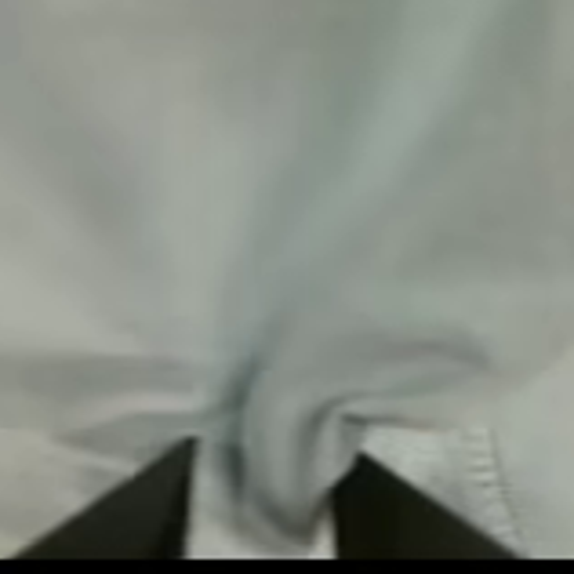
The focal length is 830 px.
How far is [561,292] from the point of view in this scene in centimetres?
17.7

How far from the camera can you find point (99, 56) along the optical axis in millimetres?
158

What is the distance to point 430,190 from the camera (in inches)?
6.48

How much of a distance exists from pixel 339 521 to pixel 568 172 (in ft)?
0.286

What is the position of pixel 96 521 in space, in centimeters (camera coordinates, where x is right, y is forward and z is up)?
(-3.3, 14.3, -4.1)

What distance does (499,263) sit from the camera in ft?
0.565

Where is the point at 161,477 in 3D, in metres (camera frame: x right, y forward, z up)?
(-0.025, 0.166, -0.038)

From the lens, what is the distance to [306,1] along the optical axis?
152 mm

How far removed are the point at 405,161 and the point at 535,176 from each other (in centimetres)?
2.7

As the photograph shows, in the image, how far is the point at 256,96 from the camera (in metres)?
0.160

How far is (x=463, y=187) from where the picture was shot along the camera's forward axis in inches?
6.51

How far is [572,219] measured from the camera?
6.72 inches

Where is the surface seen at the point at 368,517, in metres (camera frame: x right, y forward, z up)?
(0.015, 0.158, -0.044)

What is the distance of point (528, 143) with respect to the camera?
6.42 inches
